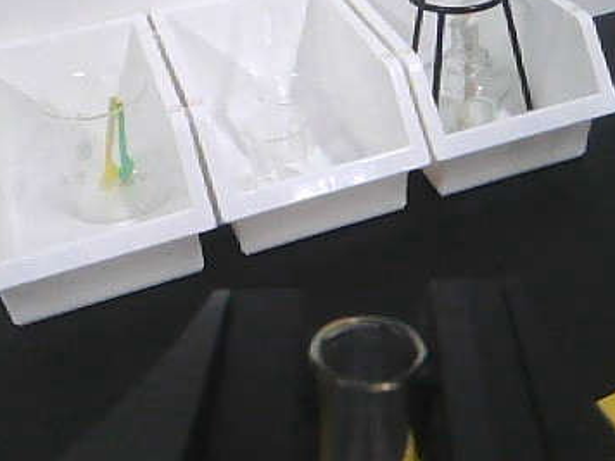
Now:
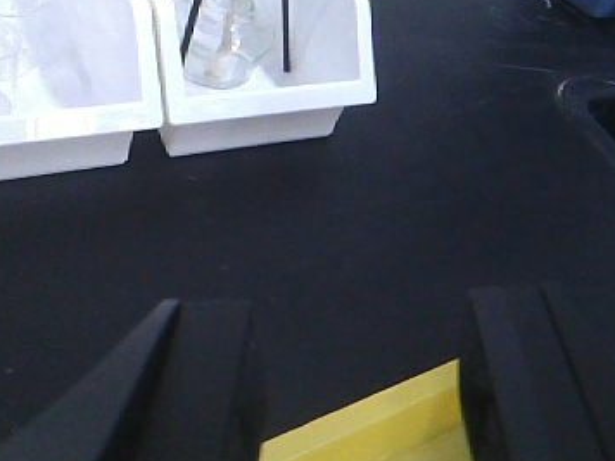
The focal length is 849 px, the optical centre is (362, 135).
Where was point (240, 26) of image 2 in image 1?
[479, 73]
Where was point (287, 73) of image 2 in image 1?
[530, 107]
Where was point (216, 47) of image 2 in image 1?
[462, 97]
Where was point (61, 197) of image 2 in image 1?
[359, 242]
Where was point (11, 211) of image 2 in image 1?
[322, 258]
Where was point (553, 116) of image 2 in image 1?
out of view
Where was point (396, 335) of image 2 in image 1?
out of view
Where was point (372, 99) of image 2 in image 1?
out of view
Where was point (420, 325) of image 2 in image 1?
out of view
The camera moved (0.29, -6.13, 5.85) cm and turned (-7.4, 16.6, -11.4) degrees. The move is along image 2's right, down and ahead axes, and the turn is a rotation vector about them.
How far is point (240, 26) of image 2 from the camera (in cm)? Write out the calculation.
In image 1: (479, 73)
Lens distortion: small
Corrected for the turn = (479, 73) rotated by (7.4, -16.6, 11.4) degrees = (254, -39)
Parallax in y = -39 - 26 = -65 px
Pixels from centre = -39 - 135 = -174 px
Depth = (focal length * move down - pixels from centre * move ahead) / parallax = (849 * (-6.13) - (-174) * 5.85) / (-65) = (-5204.37 - (-1017.9)) / (-65) = -4186.47 / (-65) = 64.4 cm
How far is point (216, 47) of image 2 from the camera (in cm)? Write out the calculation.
In image 1: (462, 97)
Lens distortion: small
Corrected for the turn = (462, 97) rotated by (7.4, -16.6, 11.4) degrees = (232, -19)
Parallax in y = -19 - 47 = -66 px
Pixels from centre = -19 - 135 = -154 px
Depth = (focal length * move down - pixels from centre * move ahead) / parallax = (849 * (-6.13) - (-154) * 5.85) / (-66) = (-5204.37 - (-900.9)) / (-66) = -4303.47 / (-66) = 65.2 cm
